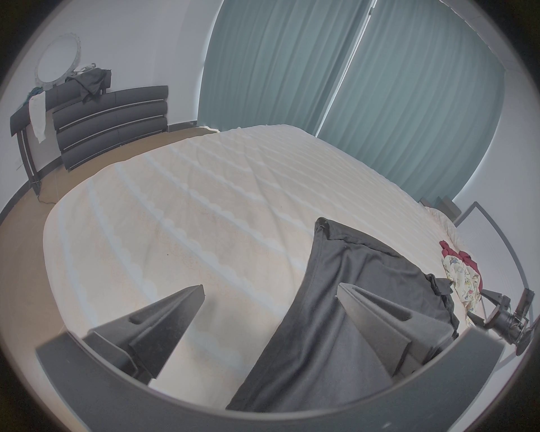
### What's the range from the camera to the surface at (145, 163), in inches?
10.4 in

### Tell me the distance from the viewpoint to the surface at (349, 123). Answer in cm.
112.9 cm

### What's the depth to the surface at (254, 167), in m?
0.383 m

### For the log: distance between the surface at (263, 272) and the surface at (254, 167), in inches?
11.3 in

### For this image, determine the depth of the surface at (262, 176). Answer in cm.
35.8 cm

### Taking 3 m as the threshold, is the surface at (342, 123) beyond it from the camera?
no

